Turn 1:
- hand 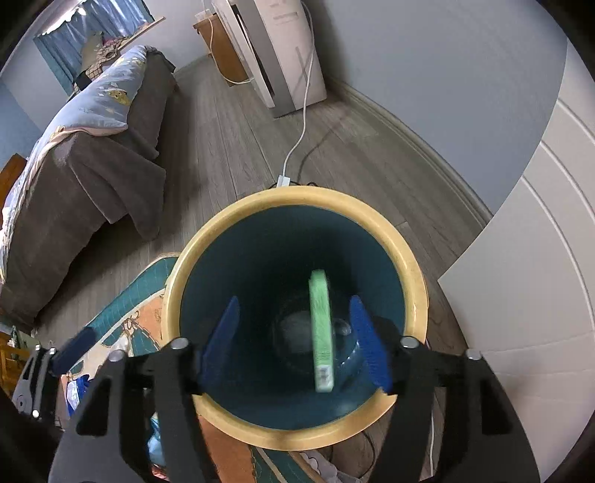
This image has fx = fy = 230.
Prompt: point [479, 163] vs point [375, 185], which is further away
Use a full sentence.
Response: Comparing point [375, 185] and point [479, 163], the more distant object is point [375, 185].

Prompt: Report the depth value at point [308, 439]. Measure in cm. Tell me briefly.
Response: The range from the camera to point [308, 439] is 13.1 cm.

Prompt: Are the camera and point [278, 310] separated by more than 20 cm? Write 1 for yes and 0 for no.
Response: 1

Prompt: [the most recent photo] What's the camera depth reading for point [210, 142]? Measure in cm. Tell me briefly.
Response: The photo places point [210, 142] at a depth of 83.9 cm.

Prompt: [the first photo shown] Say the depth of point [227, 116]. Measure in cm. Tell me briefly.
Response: Looking through the camera, point [227, 116] is about 91.4 cm away.

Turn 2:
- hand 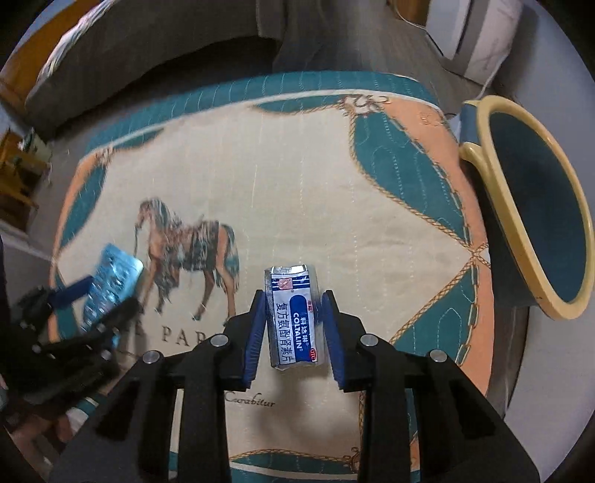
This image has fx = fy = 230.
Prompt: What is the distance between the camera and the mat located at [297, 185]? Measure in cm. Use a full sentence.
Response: The camera sees the mat located at [297, 185] at a depth of 17.1 cm.

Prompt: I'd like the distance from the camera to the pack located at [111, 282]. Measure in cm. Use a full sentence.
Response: The camera is separated from the pack located at [111, 282] by 15.6 cm.

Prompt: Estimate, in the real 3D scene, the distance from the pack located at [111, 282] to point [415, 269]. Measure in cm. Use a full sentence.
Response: The distance separating the pack located at [111, 282] and point [415, 269] is roughly 24.8 cm.

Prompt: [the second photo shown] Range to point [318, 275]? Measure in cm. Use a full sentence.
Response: Seen from the camera, point [318, 275] lies at a depth of 15.0 cm.

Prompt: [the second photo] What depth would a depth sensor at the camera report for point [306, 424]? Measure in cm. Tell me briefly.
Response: Measured from the camera, point [306, 424] is 11.9 cm away.

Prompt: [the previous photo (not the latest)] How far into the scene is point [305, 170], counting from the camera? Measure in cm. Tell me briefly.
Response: The camera is separated from point [305, 170] by 61.5 cm.

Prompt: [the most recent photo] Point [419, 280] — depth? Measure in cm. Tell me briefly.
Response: The depth of point [419, 280] is 13.4 cm.

